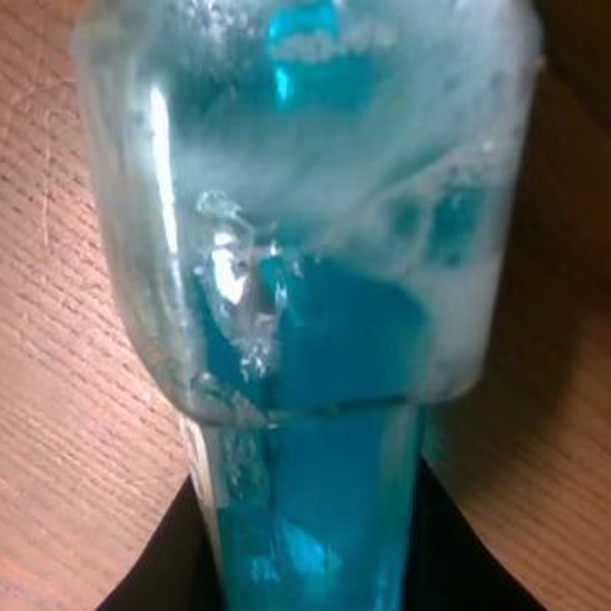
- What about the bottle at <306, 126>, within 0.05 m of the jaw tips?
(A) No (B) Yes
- A
